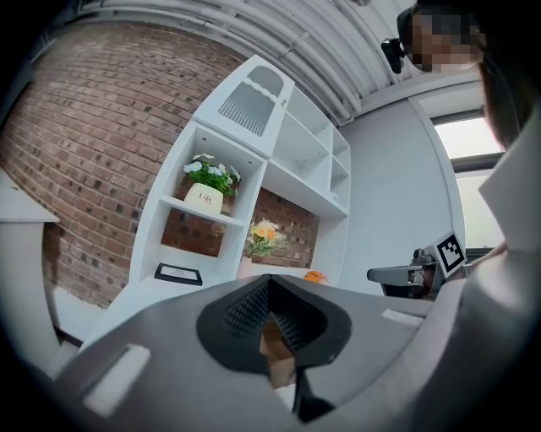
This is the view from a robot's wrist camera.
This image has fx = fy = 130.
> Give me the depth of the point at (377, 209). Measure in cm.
Looks like 92 centimeters.
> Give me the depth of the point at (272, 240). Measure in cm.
Looks like 48 centimeters.
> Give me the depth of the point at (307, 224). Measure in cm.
Looks like 105 centimeters.
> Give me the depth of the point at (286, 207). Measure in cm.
Looks like 92 centimeters.
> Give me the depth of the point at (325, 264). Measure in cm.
Looks like 84 centimeters.
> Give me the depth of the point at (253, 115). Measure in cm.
Looks like 42 centimeters.
